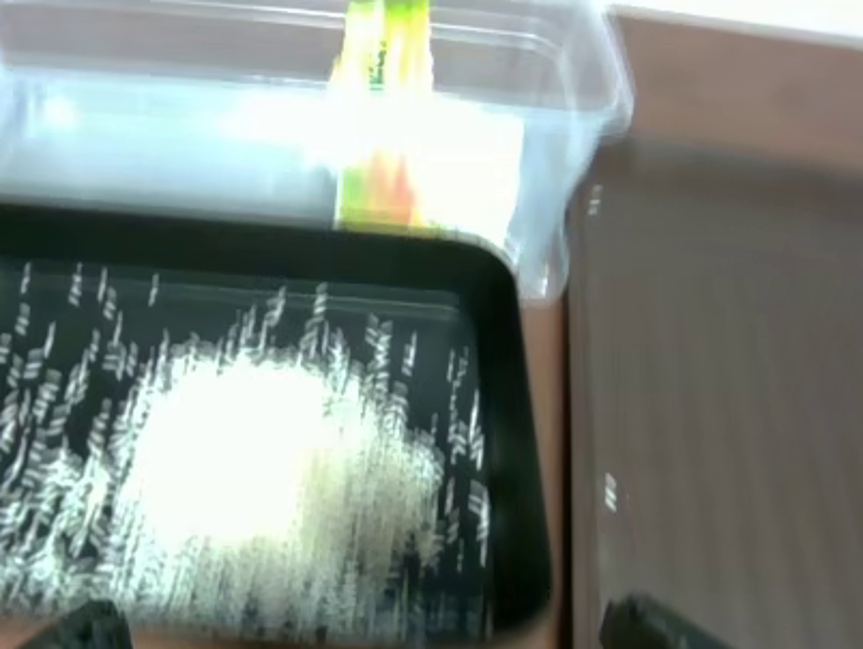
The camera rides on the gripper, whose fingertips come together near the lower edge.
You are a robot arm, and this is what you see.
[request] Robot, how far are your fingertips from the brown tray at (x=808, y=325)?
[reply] 352 mm
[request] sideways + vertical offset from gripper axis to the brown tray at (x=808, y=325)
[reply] right: 229 mm, down: 55 mm
